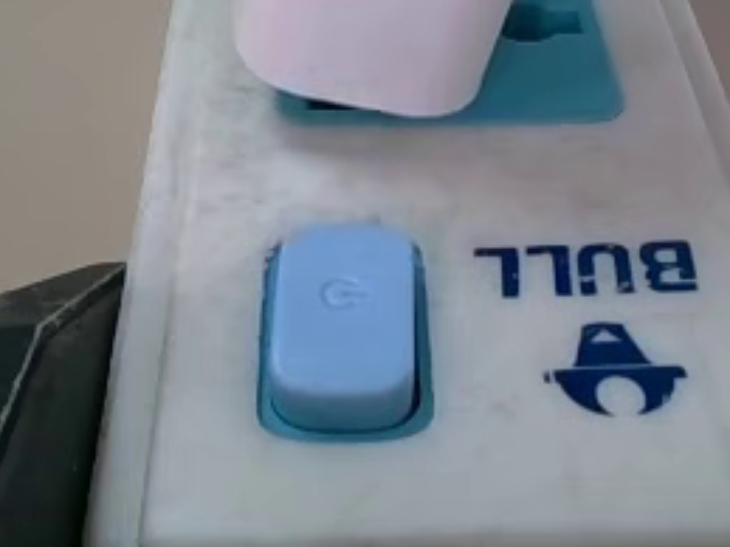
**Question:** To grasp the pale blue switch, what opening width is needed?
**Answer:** 0.012 metres

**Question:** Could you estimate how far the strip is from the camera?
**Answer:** That's 0.083 metres.

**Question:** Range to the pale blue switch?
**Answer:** Looks like 0.080 metres.

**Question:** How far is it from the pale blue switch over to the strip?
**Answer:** roughly 0.010 metres

